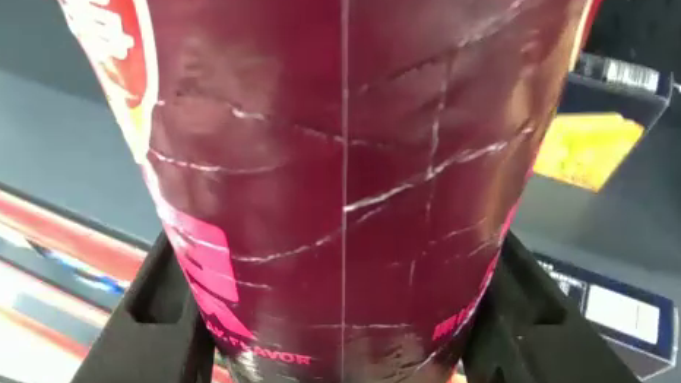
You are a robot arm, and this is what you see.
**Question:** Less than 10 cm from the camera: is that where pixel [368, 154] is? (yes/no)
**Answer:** yes

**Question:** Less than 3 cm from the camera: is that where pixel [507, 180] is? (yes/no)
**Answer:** no

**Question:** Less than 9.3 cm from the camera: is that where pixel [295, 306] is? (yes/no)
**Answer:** yes

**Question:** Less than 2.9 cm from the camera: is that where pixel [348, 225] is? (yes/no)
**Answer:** no

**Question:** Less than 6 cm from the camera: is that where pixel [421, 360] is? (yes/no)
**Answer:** no

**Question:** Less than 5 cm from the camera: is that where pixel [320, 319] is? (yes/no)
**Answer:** no

